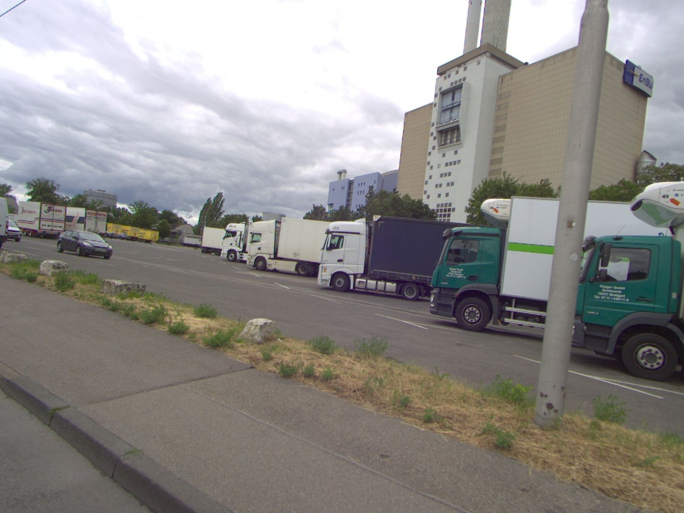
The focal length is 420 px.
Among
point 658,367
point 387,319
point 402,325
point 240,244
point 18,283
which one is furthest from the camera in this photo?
point 240,244

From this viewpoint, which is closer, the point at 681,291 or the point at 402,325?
the point at 681,291

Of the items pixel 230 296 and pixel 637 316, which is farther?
pixel 230 296

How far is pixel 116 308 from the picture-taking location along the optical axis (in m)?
7.20

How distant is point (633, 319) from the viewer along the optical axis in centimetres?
787

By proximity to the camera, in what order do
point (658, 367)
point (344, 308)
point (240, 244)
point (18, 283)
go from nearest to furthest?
point (658, 367) < point (18, 283) < point (344, 308) < point (240, 244)

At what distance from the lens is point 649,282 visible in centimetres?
785

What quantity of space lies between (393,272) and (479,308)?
9.04 m

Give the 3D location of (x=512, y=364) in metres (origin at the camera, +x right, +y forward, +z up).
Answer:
(3.12, 7.62, -1.90)

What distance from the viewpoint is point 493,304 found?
1252cm

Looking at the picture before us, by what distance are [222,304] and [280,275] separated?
1907cm

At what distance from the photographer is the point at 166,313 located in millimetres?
6906

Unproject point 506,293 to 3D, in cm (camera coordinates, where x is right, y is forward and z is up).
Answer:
(479, 1214, -102)

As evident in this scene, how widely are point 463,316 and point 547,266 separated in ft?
8.85

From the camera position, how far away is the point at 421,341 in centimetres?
899

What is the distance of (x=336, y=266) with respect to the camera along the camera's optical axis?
22238 millimetres

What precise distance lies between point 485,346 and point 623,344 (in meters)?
2.71

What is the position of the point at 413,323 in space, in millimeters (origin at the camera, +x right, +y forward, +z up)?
(2071, 12205, -1892)

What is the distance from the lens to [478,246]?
14692 mm

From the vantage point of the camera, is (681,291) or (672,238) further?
(672,238)

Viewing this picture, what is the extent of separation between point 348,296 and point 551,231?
427 inches

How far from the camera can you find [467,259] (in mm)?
12716

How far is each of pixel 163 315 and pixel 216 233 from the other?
60148mm
